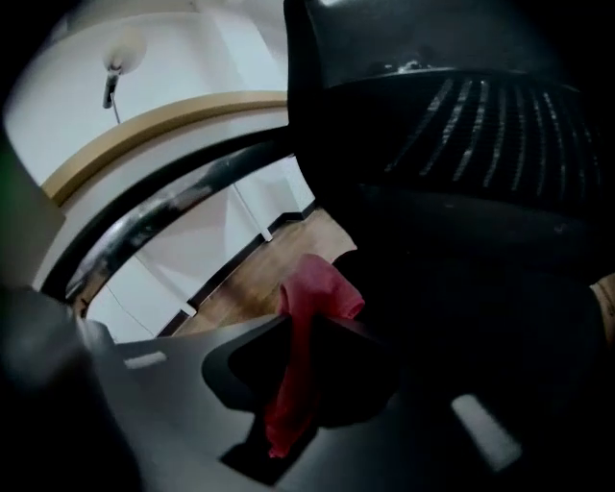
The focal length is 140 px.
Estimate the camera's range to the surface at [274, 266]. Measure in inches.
Looks like 40.6 inches.

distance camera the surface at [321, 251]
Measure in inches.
About 39.0 inches from the camera.

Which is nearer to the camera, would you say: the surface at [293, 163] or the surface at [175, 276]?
Should be the surface at [175, 276].

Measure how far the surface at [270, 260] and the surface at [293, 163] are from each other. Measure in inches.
Approximately 35.7 inches.

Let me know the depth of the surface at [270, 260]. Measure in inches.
About 43.2 inches.

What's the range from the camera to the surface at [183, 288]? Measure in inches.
Somewhere near 34.6 inches.

